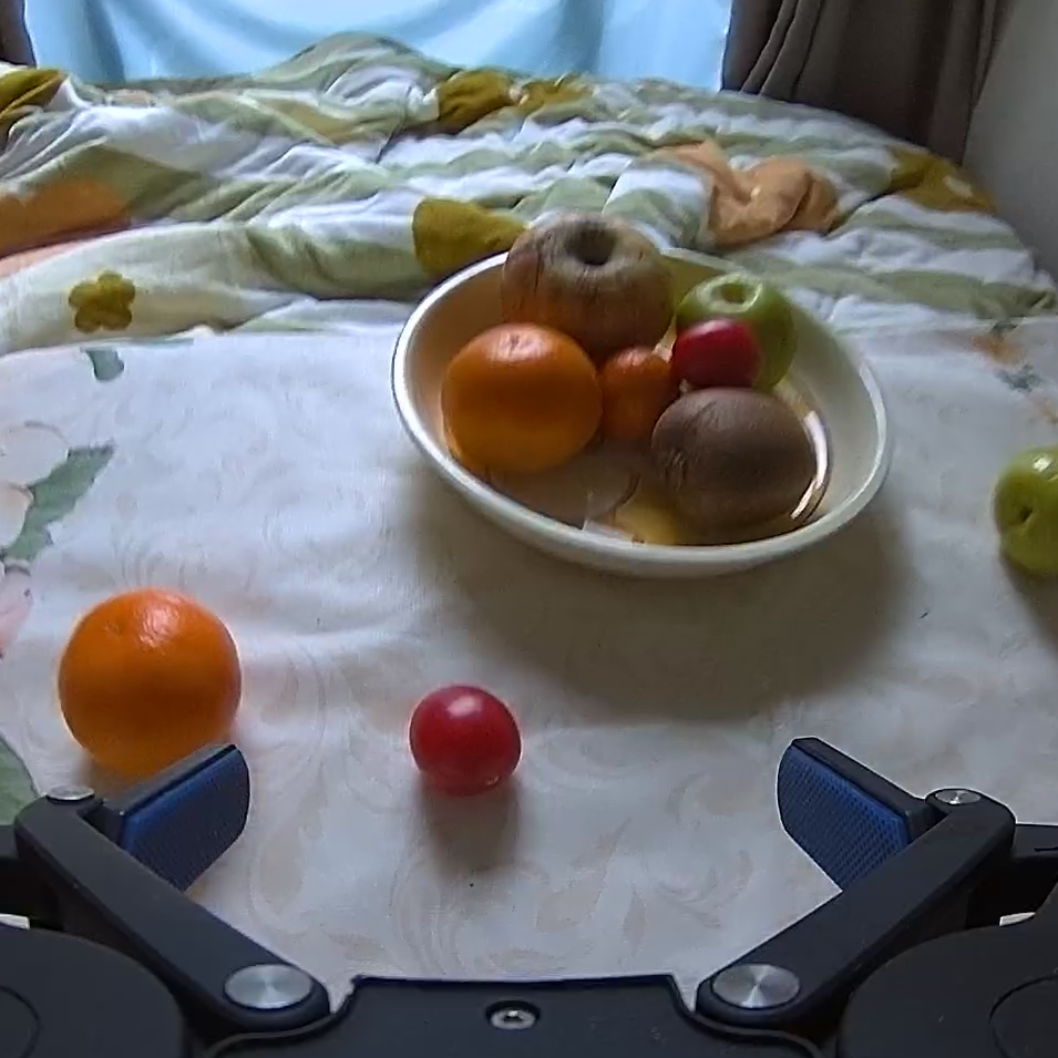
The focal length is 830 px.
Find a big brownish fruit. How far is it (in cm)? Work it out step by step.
Pixel: (583, 275)
Opposite edges: (511, 249), (672, 318)
Size in the image = √((672 - 511)² + (318 - 249)²) = 175 px
Physical size ≈ 7.1 cm
Depth = focal length · physical size / size in the image = 830 · 7.1 / 175 = 33.7 cm
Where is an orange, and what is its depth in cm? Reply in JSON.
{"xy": [146, 669], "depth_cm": 21.2}
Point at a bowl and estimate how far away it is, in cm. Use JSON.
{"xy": [830, 384], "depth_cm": 33.8}
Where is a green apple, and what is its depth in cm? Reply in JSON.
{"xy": [1051, 500], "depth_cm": 27.5}
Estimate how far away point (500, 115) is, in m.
1.01
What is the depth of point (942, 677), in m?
0.27
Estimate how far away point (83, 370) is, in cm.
36.1
